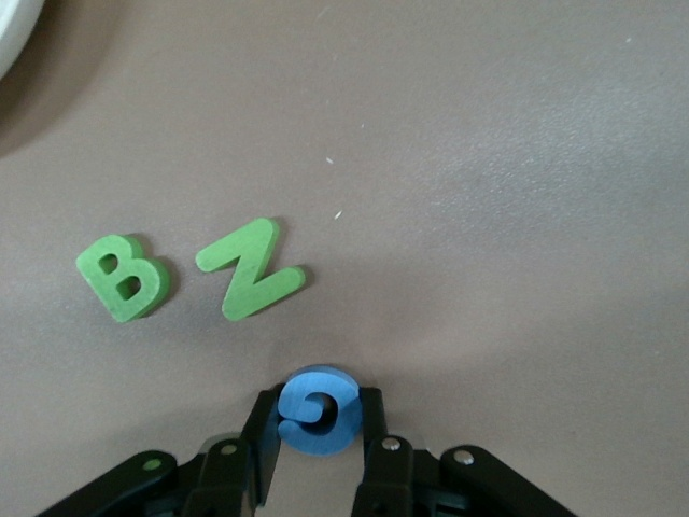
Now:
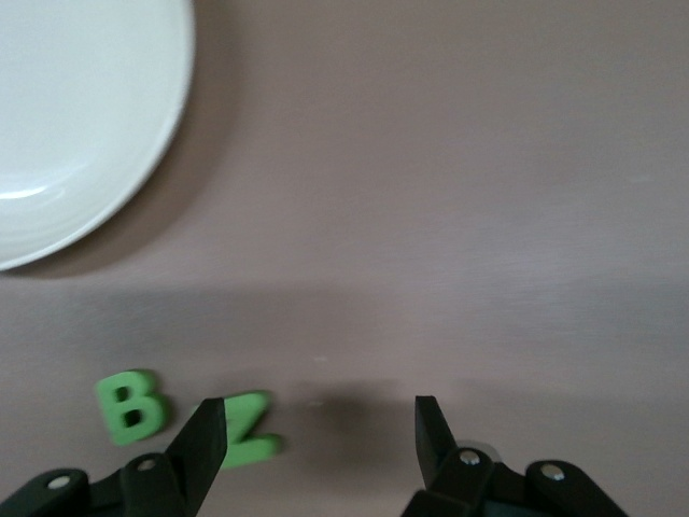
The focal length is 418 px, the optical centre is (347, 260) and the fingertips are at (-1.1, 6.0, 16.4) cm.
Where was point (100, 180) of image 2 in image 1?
out of view
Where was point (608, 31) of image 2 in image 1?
out of view
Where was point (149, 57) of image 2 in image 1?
out of view
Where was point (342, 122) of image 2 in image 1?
out of view
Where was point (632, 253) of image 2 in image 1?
out of view
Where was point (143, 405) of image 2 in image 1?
[136, 270]
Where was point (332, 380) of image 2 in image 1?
[350, 181]
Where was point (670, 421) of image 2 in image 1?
out of view
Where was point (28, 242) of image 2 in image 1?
out of view
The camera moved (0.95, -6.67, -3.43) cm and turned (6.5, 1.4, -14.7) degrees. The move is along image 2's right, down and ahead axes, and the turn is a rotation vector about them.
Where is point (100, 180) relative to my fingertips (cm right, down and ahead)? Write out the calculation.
Same point in image 1: out of view, so can't triangulate
Estimated depth ≈ 19.8 cm
Right of the camera = (x − centre x) × depth ÷ focal length = (100 − 347) × 19.8 ÷ 418 = -11.7 cm
Down from the camera = (y − centre y) × depth ÷ focal length = (180 − 260) × 19.8 ÷ 418 = -3.8 cm
Offset = (right, down, depth) − fingertips = (-11.7, -3.8, 19.8) − (-1.1, 6.0, 16.4) = (-10.6, -9.8, 3.4) cm
Is that point where the fingertips would close? no
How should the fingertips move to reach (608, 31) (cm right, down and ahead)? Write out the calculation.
Same point in image 1: out of view, so can't triangulate
Estimated depth ≈ 20.1 cm
Right of the camera ≈ 12.7 cm
Down from the camera ≈ -11.1 cm
Offset = (right, down, depth) − fingertips = (12.7, -11.1, 20.1) − (-1.1, 6.0, 16.4) = (13.8, -17.1, 3.7) cm
Is that point where the fingertips would close? no
